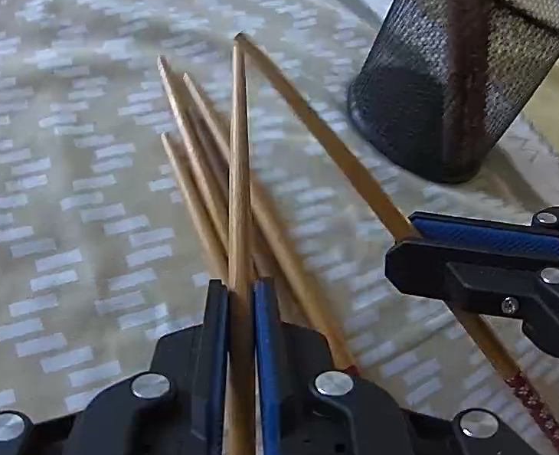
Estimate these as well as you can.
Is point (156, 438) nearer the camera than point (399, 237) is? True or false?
true
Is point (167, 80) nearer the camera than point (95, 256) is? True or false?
false
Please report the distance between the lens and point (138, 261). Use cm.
15.6
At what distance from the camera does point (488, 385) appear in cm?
16.7
